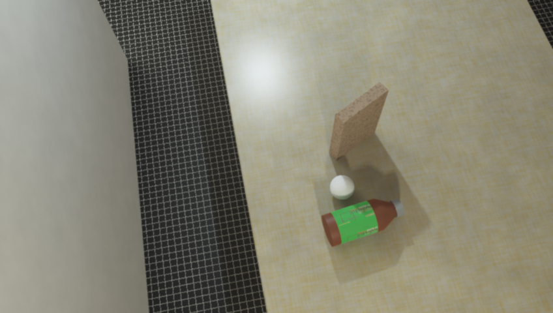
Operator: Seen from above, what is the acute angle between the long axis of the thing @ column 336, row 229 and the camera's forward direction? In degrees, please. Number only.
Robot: 75
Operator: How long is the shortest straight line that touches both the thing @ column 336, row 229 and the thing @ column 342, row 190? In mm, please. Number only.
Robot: 18
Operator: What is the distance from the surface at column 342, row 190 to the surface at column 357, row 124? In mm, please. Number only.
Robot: 116
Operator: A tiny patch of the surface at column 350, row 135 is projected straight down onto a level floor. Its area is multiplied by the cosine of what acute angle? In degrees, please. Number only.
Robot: 90
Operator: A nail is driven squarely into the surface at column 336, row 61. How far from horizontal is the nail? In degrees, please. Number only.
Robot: 90
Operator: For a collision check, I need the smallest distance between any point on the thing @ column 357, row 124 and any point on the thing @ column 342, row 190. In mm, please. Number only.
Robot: 39
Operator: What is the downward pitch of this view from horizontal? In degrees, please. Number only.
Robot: 65
